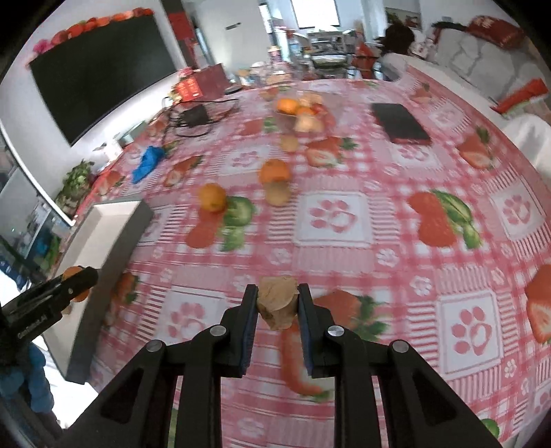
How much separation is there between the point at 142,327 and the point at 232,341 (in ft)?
0.569

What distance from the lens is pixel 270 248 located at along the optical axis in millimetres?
201

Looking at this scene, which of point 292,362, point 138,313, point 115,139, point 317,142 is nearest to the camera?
point 292,362

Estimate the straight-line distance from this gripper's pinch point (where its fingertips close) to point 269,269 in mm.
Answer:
59

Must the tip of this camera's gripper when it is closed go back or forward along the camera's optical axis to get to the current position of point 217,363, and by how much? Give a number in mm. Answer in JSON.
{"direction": "back", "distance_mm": 67}

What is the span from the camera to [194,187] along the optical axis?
0.296 meters

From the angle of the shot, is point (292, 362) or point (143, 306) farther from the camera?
point (143, 306)

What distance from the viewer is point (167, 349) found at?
65mm

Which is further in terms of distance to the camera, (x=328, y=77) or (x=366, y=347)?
(x=328, y=77)

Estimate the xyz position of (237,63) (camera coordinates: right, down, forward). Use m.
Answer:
(-0.854, -3.625, 3.360)

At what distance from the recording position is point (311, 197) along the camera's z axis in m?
0.228

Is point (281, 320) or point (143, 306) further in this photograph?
point (143, 306)

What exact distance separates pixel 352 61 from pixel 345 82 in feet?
6.966

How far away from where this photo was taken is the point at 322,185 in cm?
23.6

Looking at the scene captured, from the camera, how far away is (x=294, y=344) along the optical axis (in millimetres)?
143

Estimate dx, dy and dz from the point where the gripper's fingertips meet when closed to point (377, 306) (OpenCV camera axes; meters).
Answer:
(0.077, 0.019, 0.017)

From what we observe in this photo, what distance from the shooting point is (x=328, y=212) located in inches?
8.34

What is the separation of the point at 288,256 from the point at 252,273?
36 millimetres

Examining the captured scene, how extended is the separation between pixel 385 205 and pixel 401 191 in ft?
0.110

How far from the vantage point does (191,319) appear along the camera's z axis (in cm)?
17.3

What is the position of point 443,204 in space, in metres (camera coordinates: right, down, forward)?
(0.185, -0.034, 0.183)

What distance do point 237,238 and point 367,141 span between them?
0.772 ft

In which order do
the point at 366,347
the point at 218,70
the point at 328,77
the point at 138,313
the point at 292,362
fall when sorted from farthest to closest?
1. the point at 218,70
2. the point at 328,77
3. the point at 138,313
4. the point at 292,362
5. the point at 366,347

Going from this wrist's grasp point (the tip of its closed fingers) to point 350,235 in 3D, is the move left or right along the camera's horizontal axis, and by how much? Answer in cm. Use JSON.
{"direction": "right", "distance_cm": 6.6}

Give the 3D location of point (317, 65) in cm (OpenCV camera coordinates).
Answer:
(16.9, -72.3, 68.4)

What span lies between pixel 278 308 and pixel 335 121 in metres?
0.300

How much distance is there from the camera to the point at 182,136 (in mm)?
435
